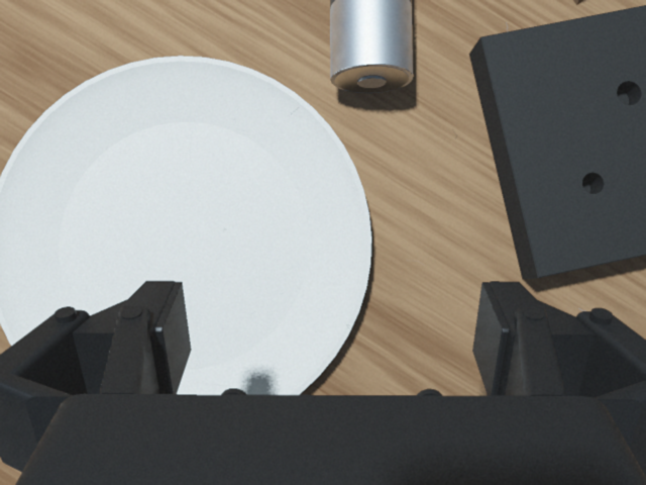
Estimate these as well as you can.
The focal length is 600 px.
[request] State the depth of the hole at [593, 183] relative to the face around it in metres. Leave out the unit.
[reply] 0.011
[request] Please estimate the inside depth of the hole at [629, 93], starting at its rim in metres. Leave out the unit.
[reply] 0.009
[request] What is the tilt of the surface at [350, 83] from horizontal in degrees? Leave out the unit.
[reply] 90
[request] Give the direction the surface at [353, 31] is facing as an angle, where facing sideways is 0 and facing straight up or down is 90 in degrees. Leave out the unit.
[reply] 60
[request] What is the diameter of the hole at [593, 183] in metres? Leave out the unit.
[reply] 0.009
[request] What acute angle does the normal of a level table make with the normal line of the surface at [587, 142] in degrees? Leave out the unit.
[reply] 0
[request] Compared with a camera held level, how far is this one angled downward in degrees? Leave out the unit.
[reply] 85
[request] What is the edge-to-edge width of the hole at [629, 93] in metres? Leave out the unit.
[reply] 0.010
